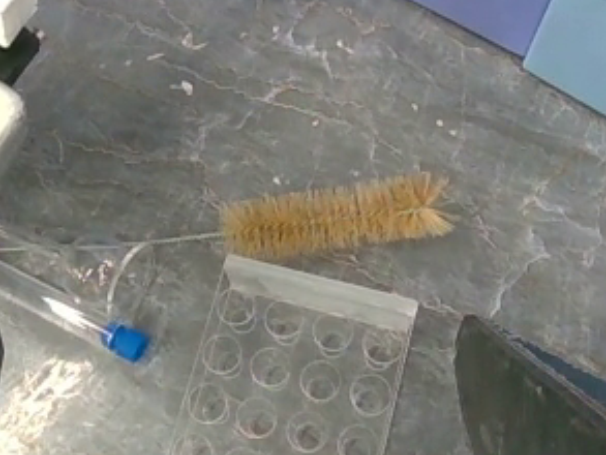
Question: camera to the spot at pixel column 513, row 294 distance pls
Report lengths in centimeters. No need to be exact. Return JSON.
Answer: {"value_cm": 34}

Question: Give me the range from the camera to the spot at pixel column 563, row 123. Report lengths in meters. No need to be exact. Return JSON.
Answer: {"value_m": 0.37}

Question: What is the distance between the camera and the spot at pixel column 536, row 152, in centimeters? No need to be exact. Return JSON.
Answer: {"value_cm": 36}

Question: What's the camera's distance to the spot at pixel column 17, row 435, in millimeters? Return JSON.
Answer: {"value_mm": 324}

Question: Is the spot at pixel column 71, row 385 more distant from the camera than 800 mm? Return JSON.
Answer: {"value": false}

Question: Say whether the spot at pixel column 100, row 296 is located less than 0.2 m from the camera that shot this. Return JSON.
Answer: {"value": false}

